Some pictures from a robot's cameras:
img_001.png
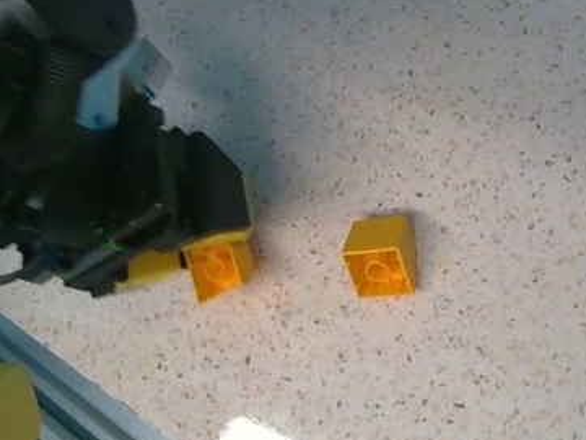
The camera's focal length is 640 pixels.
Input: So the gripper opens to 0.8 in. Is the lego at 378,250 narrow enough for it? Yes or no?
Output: No
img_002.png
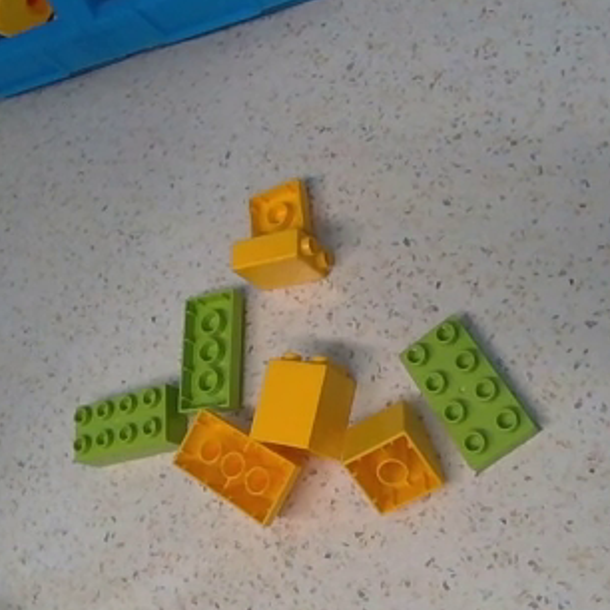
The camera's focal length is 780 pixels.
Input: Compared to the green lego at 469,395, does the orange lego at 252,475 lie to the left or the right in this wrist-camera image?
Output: left
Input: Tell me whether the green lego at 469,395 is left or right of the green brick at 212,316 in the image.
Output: right
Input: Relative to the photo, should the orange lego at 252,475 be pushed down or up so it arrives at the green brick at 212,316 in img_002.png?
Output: up
